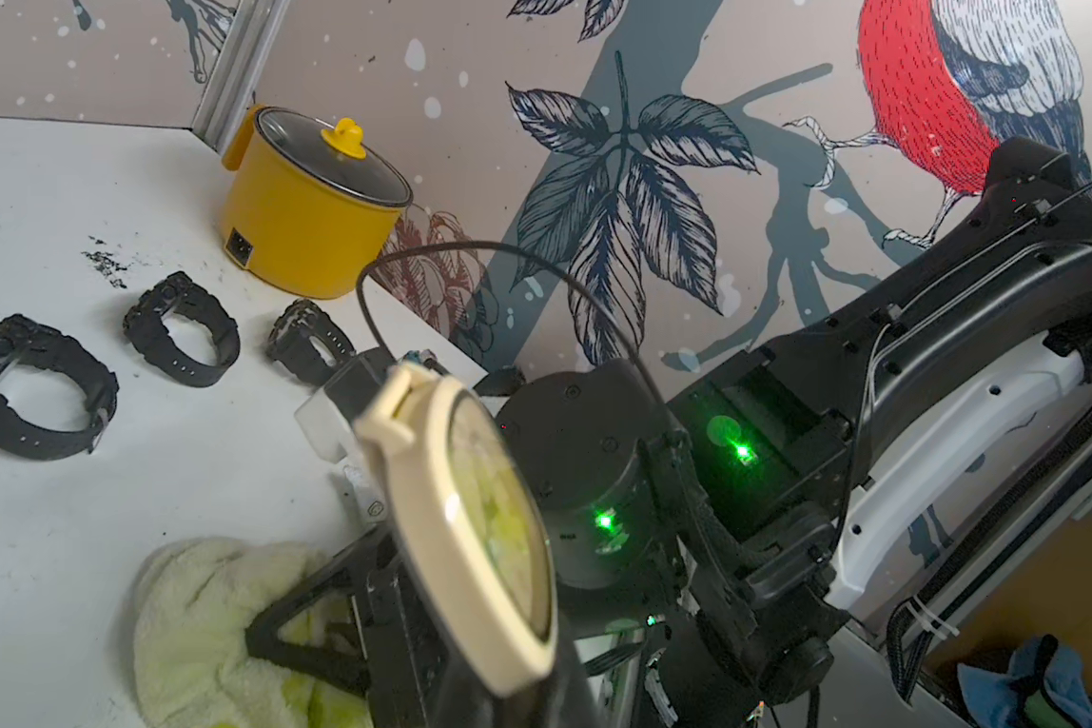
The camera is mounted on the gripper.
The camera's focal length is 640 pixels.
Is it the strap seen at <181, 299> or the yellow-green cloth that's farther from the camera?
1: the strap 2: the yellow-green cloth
1
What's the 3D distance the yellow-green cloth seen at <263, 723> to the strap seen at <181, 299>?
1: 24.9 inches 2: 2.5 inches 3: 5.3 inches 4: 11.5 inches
4
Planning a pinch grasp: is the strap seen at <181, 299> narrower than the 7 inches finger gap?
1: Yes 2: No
1
